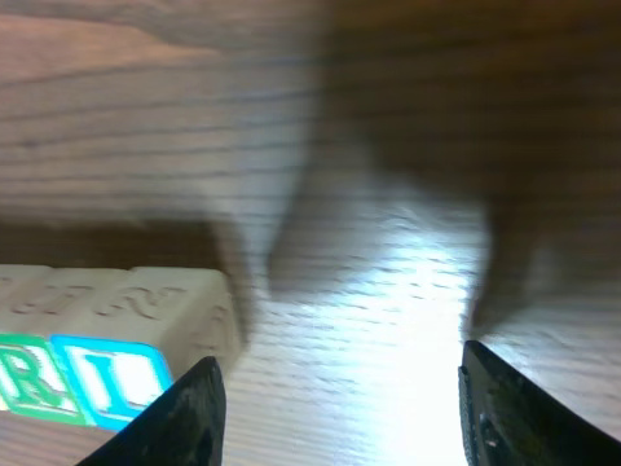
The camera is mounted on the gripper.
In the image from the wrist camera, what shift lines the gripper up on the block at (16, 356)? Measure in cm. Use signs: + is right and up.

(-7.6, 0.2)

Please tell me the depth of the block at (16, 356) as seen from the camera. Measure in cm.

10.0

